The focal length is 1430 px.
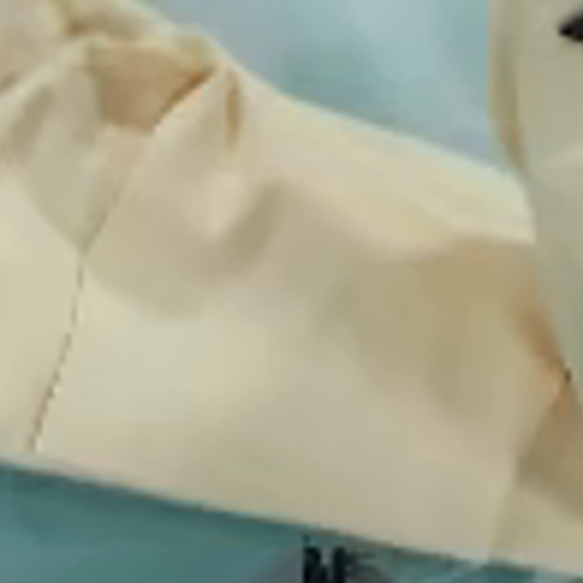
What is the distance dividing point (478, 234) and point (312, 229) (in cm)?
6.9

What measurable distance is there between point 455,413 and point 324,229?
0.084m

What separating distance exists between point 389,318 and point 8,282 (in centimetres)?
14.1

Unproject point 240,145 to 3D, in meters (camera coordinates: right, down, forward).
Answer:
(-0.018, -0.053, 0.527)

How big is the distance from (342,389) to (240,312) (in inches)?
1.81

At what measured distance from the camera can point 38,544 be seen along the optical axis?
1.520 feet

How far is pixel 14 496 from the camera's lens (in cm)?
46.4

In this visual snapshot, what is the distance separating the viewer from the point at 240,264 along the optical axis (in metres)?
0.515

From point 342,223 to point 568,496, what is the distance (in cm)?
13.6

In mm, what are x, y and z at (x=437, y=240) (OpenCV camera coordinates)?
(56, -19, 548)

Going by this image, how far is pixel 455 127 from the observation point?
0.564 meters

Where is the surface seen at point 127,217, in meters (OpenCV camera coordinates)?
(-0.057, -0.026, 0.504)

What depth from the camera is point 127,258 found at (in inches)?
19.67

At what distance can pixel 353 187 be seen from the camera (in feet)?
1.775

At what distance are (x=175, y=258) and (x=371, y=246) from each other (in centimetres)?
7.8

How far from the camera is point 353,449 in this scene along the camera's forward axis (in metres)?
0.512

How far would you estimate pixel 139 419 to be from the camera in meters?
0.484

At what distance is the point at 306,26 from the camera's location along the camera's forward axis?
549 mm
